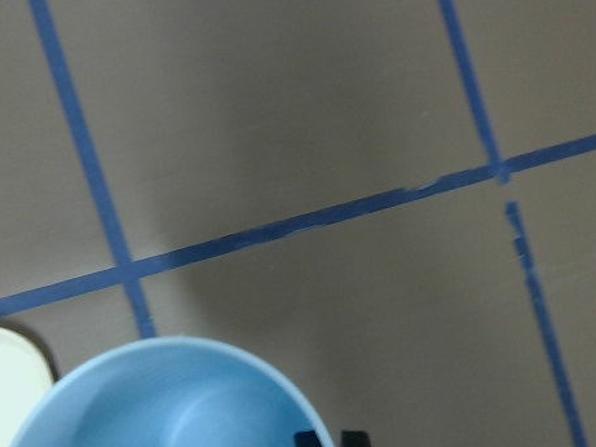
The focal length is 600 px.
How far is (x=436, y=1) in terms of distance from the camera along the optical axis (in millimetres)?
389

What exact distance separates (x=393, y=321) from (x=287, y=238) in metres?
0.08

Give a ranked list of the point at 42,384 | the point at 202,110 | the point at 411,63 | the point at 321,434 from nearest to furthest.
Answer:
1. the point at 321,434
2. the point at 42,384
3. the point at 202,110
4. the point at 411,63

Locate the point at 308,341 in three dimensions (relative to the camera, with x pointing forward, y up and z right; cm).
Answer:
(36.1, -7.2, 0.6)

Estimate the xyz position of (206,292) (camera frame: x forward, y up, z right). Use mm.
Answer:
(352, -41, -54)

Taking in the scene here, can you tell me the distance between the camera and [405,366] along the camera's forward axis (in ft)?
1.22

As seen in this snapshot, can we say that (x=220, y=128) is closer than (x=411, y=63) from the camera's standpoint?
Yes

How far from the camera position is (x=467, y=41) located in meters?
0.39

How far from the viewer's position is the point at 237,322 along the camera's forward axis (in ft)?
1.16

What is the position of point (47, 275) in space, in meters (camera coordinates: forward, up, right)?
(0.336, -0.030, -0.142)

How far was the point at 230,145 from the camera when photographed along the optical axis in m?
0.36

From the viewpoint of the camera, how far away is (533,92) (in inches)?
15.65

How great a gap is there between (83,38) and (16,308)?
0.16m

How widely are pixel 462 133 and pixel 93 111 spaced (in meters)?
0.23

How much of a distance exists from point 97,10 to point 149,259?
14.6 centimetres

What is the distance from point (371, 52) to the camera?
1.244 ft

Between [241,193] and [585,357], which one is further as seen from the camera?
[585,357]

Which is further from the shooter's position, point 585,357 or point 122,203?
point 585,357

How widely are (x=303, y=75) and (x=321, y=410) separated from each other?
20.4 centimetres

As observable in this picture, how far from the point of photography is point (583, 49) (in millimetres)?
406

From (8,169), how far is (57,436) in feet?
0.72

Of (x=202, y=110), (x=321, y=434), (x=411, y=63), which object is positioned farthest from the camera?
(x=411, y=63)

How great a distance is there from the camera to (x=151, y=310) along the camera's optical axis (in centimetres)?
34.6
